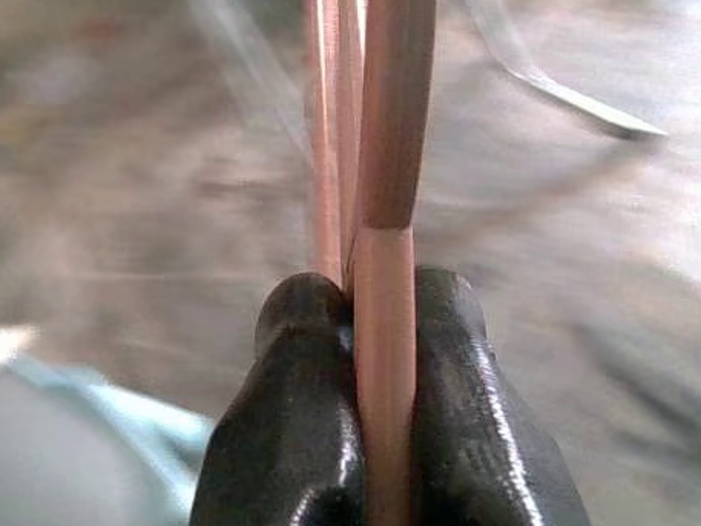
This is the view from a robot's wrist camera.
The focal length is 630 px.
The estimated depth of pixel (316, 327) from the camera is 7.1cm.
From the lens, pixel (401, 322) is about 6.8cm away.
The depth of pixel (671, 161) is 92.6cm.
